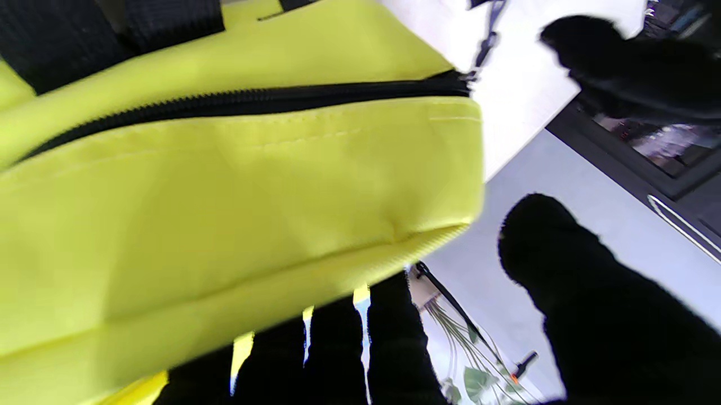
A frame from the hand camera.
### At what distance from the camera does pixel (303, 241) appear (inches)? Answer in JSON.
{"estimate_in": 3.1}

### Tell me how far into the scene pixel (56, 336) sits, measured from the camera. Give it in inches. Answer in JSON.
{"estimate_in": 2.5}

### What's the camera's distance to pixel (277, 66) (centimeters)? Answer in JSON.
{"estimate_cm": 9.5}

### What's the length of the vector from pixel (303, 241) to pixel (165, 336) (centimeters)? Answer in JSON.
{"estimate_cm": 3.6}

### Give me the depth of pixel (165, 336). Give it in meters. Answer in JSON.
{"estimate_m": 0.065}

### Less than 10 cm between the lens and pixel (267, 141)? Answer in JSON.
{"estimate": true}

